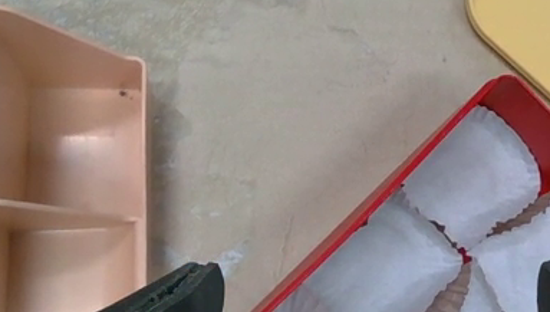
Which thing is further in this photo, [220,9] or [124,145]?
[220,9]

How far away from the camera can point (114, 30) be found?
0.38 meters

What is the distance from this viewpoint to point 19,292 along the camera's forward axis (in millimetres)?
313

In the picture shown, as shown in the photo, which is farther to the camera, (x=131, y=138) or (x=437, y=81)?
(x=437, y=81)

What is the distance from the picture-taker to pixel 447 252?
0.35 metres

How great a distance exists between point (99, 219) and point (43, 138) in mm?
76

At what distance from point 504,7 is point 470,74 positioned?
0.197ft

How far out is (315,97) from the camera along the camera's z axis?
382mm

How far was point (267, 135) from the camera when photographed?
373 millimetres

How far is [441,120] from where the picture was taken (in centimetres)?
38.7

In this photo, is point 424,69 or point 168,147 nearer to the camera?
point 168,147

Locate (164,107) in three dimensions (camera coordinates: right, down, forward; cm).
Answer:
(-6.0, -2.7, 37.1)

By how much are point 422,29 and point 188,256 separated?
0.678 feet

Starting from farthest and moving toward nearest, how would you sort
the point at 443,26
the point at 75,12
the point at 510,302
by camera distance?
the point at 443,26 > the point at 75,12 > the point at 510,302

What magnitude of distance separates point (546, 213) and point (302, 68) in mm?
177

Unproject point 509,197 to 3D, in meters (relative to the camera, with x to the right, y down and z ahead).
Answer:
(0.146, 0.026, 0.367)

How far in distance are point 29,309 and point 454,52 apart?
11.22 inches

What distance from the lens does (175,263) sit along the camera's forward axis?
0.35 meters

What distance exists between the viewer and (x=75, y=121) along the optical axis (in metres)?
0.36

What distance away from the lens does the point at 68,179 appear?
354 mm

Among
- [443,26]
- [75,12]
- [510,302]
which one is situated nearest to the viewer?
[510,302]

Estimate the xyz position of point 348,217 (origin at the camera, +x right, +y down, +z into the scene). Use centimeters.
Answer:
(4.2, 3.5, 34.8)

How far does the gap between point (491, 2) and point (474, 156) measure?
11.9cm
